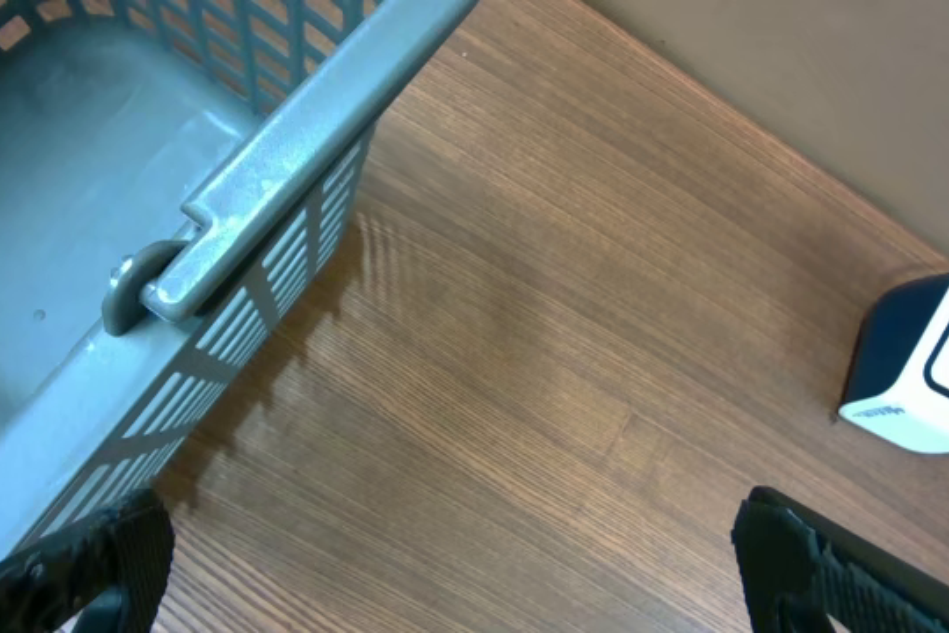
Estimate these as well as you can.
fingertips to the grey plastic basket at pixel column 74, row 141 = left: 9.5 inches / up: 0.6 inches / forward: 11.7 inches
